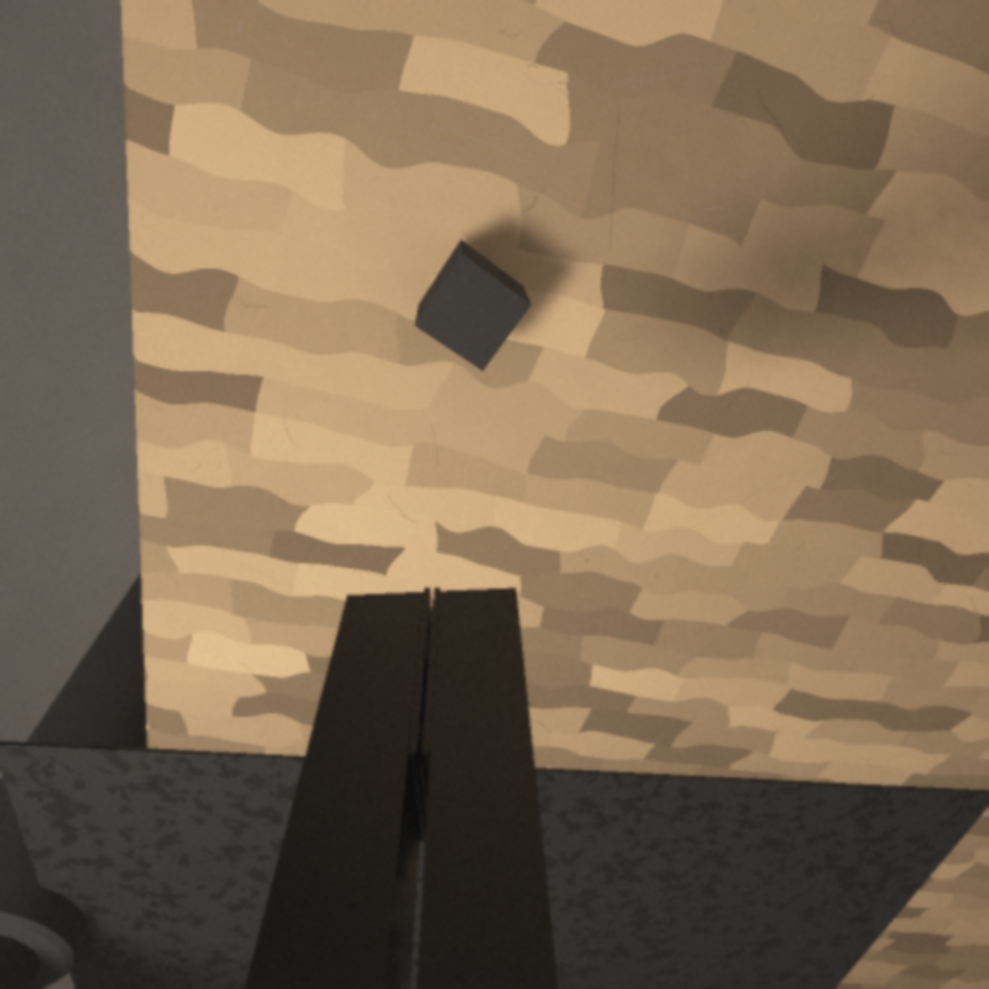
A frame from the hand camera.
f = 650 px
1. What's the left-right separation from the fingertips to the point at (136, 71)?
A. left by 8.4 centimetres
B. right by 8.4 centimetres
A
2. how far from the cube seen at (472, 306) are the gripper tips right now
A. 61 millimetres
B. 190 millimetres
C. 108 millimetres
C
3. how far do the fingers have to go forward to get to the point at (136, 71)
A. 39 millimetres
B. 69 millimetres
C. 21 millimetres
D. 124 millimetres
D
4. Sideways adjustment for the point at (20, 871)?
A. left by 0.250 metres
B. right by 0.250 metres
A
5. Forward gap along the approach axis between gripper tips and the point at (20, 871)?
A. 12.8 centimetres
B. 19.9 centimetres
A
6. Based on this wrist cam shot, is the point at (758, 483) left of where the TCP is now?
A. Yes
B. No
B
